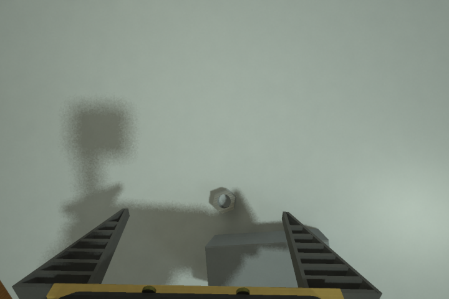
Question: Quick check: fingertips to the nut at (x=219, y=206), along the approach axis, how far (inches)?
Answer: around 1.7 in

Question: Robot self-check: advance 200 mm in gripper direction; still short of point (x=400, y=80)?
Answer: no

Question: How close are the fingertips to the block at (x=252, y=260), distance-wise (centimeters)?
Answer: around 4.8 cm

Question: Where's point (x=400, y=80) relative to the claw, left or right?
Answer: right

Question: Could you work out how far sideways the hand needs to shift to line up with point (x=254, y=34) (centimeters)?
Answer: right 3.5 cm

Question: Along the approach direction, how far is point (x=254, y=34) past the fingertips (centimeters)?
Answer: around 12.5 cm

